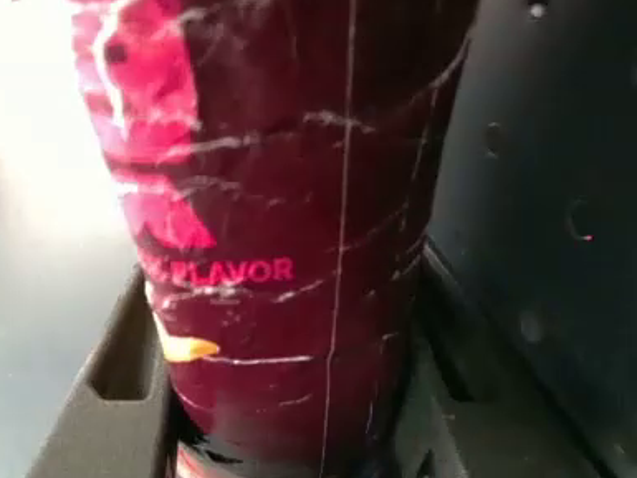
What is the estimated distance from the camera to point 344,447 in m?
0.090

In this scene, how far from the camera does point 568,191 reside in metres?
0.092

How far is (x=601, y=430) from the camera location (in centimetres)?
9.2

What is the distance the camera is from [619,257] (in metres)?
0.084

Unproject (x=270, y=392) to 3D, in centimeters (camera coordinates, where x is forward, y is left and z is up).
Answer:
(7.6, 0.7, -2.2)

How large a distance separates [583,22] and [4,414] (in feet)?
0.615

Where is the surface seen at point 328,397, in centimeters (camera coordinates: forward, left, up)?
(8.0, -0.1, -2.3)

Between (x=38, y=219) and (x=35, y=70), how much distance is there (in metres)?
0.179

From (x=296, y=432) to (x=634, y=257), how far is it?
0.054m

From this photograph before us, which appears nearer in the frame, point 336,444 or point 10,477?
point 336,444

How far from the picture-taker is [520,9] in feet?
0.317

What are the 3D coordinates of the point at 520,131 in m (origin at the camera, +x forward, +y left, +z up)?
(0.101, -0.035, 0.019)

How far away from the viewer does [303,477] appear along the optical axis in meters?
0.091

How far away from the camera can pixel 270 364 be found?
7.2 cm

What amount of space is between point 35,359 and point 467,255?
0.152 metres

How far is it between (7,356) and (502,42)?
0.184m

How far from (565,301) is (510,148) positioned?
29 mm

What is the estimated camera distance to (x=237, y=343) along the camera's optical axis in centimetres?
6.9

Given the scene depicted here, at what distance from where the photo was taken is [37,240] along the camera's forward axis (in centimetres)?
23.0
